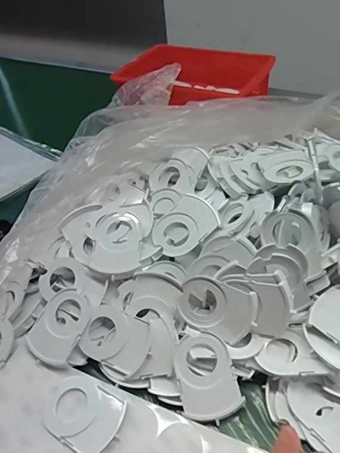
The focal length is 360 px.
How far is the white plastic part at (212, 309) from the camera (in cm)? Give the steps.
Endpoints: (179, 297), (252, 325)
Real size ≈ 7.8 cm
Apparent size = sqrt((252 - 179)^2 + (325 - 297)^2) = 78 px
Distance = focal length * real size / apparent size = 360 * 7.8 / 78 = 36.0 cm
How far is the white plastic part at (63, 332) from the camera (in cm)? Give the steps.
Endpoints: (78, 291), (42, 361)
Real size ≈ 8.5 cm
Apparent size = sqrt((78 - 42)^2 + (361 - 291)^2) = 79 px
Distance = focal length * real size / apparent size = 360 * 8.5 / 79 = 38.7 cm
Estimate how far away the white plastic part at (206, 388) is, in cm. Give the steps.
Endpoints: (198, 333), (217, 420)
Real size ≈ 8.5 cm
Apparent size = sqrt((217 - 198)^2 + (420 - 333)^2) = 89 px
Distance = focal length * real size / apparent size = 360 * 8.5 / 89 = 34.4 cm
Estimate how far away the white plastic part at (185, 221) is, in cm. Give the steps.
Endpoints: (211, 205), (162, 254)
Real size ≈ 7.9 cm
Apparent size = sqrt((211 - 162)^2 + (254 - 205)^2) = 69 px
Distance = focal length * real size / apparent size = 360 * 7.9 / 69 = 41.2 cm
